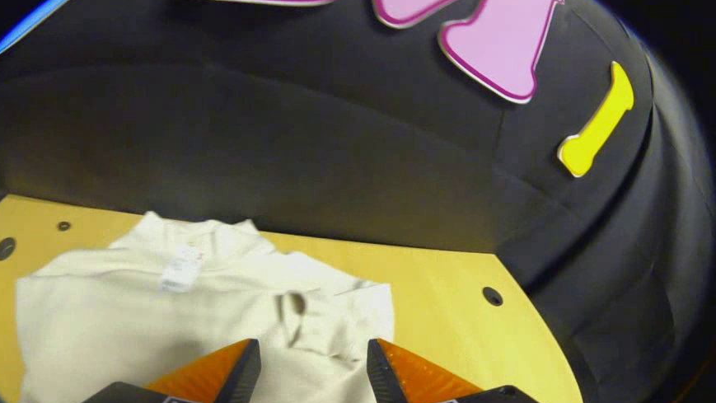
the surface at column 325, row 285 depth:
31 cm
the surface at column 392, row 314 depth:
30 cm
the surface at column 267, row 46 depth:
16 cm
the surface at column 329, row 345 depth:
23 cm
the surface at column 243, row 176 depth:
28 cm
